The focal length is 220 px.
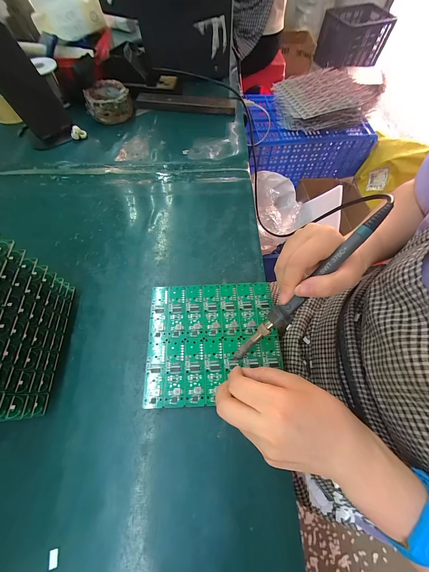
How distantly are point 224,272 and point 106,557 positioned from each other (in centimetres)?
29.8

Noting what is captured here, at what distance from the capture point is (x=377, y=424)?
0.255 meters

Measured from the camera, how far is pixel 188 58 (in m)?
0.522

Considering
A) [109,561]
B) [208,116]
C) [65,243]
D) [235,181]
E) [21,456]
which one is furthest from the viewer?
[208,116]

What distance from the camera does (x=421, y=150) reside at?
914 mm

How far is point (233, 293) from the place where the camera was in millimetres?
286

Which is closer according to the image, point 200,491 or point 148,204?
point 200,491

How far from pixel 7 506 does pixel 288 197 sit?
3.455 ft

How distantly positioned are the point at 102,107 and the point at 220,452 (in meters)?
0.580

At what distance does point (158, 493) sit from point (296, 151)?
3.898 ft

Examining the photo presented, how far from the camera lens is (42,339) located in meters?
0.245

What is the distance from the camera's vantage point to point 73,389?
0.249 meters

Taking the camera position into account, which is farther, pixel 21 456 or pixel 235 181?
pixel 235 181

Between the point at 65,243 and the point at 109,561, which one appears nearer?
the point at 109,561

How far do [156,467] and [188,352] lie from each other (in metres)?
0.111

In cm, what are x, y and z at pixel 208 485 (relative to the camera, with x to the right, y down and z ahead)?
(-0.6, 18.9, 21.2)

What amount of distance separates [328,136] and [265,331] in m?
1.098

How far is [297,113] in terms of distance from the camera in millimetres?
902

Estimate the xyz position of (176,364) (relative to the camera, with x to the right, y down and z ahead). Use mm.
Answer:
(-43, 87, 250)

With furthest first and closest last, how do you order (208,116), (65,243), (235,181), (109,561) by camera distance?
(208,116)
(235,181)
(65,243)
(109,561)

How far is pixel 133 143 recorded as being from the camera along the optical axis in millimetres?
427

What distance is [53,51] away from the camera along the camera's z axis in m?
0.434

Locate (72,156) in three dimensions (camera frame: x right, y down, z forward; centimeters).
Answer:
(-25.9, -23.6, 41.1)
